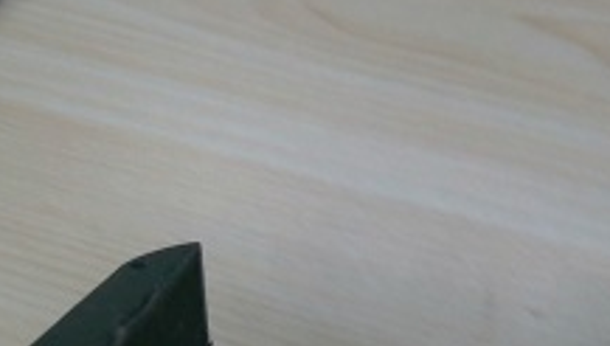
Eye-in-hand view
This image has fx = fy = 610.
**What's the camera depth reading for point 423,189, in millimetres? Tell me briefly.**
In this image, the depth of point 423,189 is roughly 143 millimetres.

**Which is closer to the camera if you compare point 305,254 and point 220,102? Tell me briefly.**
Of point 305,254 and point 220,102, the one in front from the camera's view is point 305,254.

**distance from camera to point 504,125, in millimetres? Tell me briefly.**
In this image, the depth of point 504,125 is roughly 150 millimetres.

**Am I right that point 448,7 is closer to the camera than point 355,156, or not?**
No

